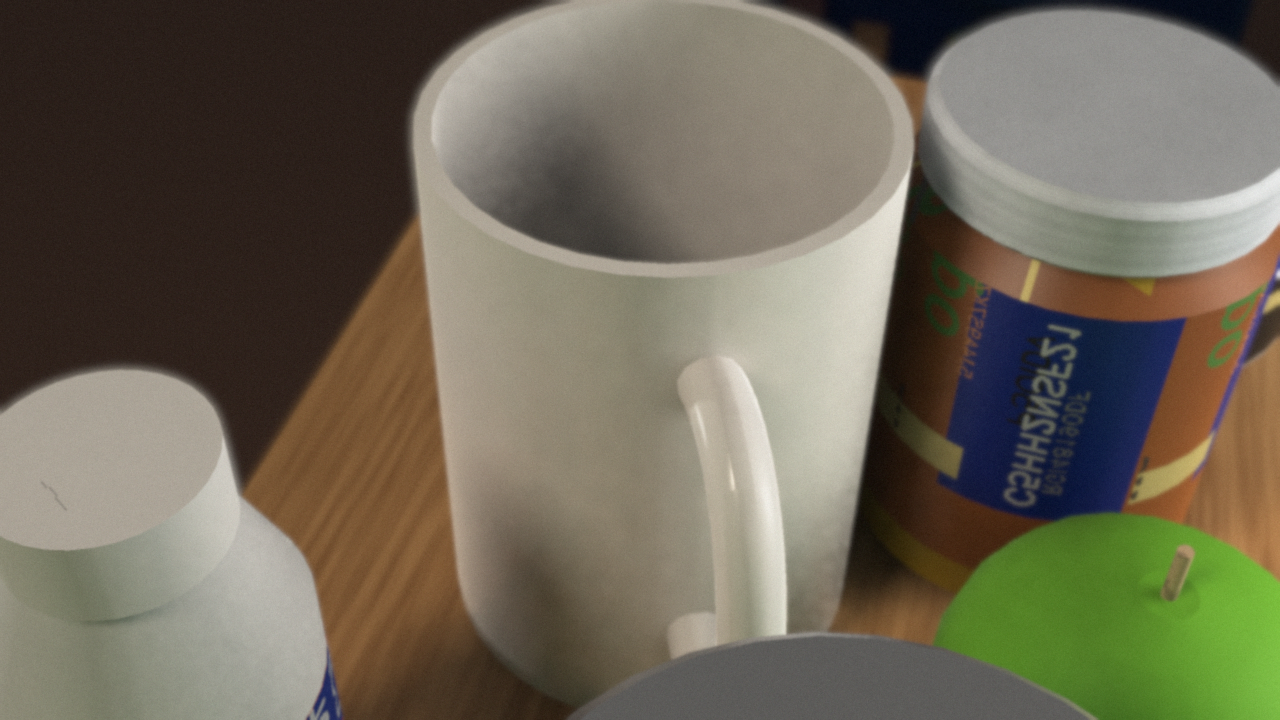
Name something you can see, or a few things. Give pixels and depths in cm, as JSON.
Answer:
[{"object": "jar", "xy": [1068, 282], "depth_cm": 24.7}]

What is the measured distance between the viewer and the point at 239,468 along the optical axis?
1.929 metres

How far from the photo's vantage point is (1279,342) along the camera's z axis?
364 millimetres

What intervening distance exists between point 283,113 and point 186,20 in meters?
0.364

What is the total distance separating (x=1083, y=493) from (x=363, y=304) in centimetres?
17.8

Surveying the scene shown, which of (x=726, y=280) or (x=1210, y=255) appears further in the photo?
(x=1210, y=255)

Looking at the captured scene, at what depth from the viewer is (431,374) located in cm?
35.2

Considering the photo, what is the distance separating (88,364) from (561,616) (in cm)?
193.8

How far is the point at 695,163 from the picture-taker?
28.9 centimetres

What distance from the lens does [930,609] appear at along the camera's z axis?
11.96 inches

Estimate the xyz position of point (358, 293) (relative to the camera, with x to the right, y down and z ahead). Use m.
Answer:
(-0.400, -0.095, 2.180)

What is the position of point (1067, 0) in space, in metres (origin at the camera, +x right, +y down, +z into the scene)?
(0.574, -0.483, 2.059)

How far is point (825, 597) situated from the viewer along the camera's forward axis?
0.287m

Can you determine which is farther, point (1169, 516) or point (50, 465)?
point (1169, 516)

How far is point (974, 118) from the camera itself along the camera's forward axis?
9.89 inches

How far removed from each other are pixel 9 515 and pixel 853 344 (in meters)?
0.125

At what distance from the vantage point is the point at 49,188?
7.717 feet

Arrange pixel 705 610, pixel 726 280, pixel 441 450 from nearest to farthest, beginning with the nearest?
pixel 726 280 < pixel 705 610 < pixel 441 450
